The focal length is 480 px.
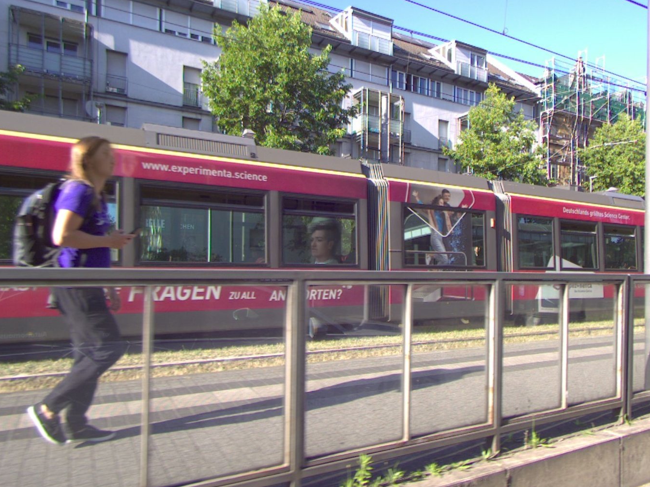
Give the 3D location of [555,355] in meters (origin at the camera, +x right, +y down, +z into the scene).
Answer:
(2.47, 1.15, 4.99)

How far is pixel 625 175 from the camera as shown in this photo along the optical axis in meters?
35.5

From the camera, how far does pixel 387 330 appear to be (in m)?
9.34

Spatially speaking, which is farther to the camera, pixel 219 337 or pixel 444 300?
pixel 444 300

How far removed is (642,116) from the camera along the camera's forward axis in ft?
12.0

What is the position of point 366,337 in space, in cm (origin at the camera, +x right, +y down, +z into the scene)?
(73, 159, 833)

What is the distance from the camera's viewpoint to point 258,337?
8219 mm

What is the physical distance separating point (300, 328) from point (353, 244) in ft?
6.52

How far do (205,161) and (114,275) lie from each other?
6215mm

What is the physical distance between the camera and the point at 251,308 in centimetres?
790

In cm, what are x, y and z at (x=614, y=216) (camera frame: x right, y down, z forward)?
(798, -71, 1292)

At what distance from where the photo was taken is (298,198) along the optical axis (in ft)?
27.6

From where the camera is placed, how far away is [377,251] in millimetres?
9104

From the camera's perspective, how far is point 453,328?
961 centimetres

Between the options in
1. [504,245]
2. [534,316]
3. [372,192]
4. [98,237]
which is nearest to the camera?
[98,237]

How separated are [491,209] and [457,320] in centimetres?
260

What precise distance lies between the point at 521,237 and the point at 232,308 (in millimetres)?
7069

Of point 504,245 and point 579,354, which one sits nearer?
point 579,354

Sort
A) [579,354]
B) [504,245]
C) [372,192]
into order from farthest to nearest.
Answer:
1. [504,245]
2. [372,192]
3. [579,354]

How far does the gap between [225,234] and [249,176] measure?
8.55ft

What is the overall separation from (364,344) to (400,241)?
258cm

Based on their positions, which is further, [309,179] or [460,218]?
[460,218]

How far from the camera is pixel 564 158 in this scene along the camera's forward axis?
41.1 m
